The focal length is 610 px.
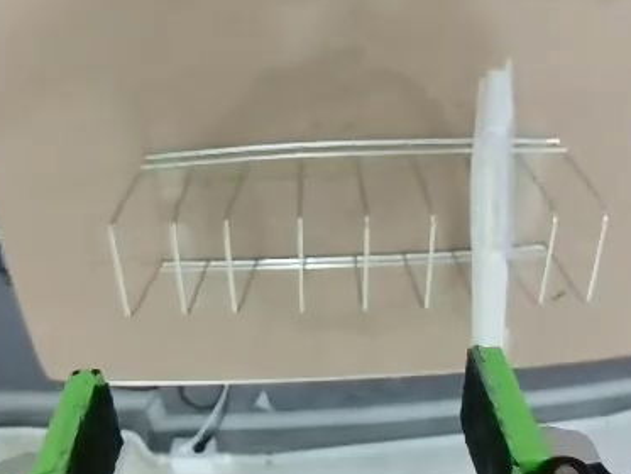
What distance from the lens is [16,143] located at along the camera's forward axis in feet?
1.390

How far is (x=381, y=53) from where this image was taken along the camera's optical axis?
1.298 ft

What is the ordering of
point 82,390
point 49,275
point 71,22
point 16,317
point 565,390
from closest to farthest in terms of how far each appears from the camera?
point 82,390
point 71,22
point 49,275
point 16,317
point 565,390

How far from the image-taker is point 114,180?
1.435 ft

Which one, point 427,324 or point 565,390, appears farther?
point 565,390

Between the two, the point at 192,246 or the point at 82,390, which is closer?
the point at 82,390

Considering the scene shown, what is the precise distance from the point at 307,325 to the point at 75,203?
20.7 centimetres

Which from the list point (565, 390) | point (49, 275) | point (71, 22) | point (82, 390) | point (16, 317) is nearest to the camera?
point (82, 390)

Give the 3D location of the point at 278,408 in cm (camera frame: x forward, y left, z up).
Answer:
(176.4, 10.8, -50.4)

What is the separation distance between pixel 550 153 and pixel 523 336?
0.533 ft

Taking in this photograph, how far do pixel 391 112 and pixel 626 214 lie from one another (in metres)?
0.209

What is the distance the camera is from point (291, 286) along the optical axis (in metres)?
0.478

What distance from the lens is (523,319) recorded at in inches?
19.33

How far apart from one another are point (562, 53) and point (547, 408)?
5.195 ft

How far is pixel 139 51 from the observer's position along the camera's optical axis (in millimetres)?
394

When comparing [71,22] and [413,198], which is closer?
[71,22]

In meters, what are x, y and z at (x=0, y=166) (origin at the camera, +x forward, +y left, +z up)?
(0.431, 0.242, 0.054)

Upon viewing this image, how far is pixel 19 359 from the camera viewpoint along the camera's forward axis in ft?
5.401

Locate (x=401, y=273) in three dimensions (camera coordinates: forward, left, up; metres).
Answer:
(0.471, -0.066, -0.028)

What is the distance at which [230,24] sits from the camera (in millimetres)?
387

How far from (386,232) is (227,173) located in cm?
12.5

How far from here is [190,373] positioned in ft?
1.707

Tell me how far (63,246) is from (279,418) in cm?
141.5
